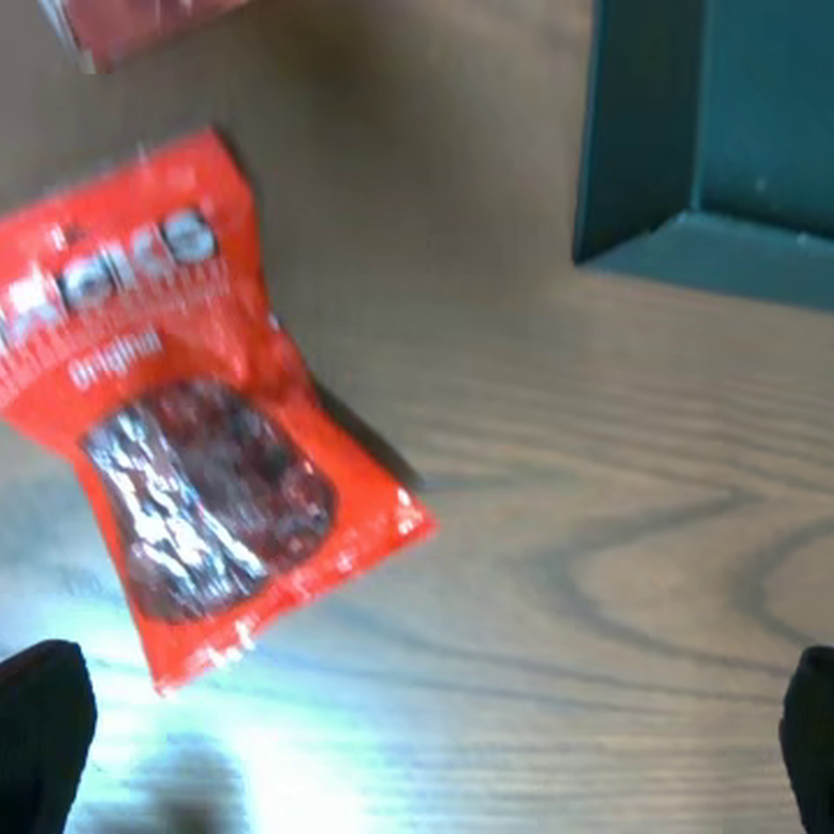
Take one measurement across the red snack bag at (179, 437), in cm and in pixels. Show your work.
Real span ≈ 15.3 cm
Endpoints: (37, 204), (284, 609)
Apparent span = √((284 − 37)² + (609 − 204)²) = 474 px
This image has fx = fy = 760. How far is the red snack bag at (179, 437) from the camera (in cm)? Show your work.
Depth = focal length × real span / apparent span = 760 × 15.3 / 474 = 24.5 cm
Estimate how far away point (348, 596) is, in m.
0.29
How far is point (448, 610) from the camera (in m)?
0.30
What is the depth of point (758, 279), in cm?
29.6
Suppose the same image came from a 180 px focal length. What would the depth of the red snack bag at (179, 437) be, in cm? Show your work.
Depth = focal length × real span / apparent span = 180 × 15.3 / 474 = 5.8 cm
